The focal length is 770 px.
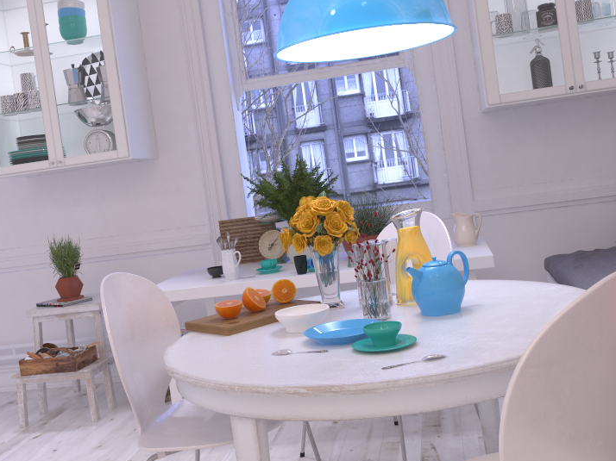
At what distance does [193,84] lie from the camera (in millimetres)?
4226

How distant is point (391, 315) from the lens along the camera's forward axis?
2.05 meters

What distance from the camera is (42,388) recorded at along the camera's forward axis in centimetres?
392

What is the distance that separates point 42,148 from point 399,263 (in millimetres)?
2508

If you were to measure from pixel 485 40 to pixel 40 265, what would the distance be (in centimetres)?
279

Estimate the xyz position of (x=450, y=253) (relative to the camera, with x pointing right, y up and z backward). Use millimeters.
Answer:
(381, -62, -2056)

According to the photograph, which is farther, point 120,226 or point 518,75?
point 120,226

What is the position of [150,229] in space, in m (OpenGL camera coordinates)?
(-0.90, 0.01, -4.36)

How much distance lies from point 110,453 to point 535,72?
2533 mm

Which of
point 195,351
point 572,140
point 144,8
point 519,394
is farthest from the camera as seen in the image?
point 144,8

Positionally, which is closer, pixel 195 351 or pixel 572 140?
pixel 195 351

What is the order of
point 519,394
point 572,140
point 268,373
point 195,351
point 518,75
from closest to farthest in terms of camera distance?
1. point 519,394
2. point 268,373
3. point 195,351
4. point 518,75
5. point 572,140

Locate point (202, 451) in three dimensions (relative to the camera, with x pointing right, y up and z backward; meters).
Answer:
(-0.42, -0.88, -3.07)

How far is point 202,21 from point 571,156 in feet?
6.97

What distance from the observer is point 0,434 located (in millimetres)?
3672

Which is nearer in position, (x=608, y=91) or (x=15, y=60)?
(x=608, y=91)

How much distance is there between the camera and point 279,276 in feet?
10.8

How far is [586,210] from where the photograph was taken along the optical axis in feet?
13.0

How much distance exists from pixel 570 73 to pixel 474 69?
1.90ft

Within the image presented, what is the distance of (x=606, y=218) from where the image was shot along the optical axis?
3948 millimetres

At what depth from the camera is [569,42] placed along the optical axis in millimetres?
3518

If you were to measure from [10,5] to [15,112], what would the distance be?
56cm

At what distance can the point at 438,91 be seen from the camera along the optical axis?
4.02m
